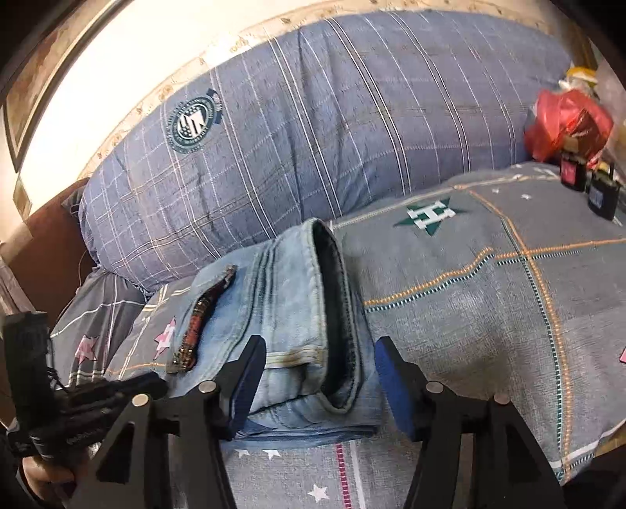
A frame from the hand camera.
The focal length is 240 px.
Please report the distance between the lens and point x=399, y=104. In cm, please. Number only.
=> 36.0
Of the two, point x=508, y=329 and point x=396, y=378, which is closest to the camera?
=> point x=396, y=378
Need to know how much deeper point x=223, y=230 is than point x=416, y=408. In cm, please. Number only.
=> 42.0
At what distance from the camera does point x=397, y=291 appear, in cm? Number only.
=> 22.9
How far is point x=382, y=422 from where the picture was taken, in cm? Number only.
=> 15.0
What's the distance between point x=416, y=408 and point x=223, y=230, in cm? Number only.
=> 50.2
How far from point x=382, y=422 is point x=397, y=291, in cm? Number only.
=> 12.6
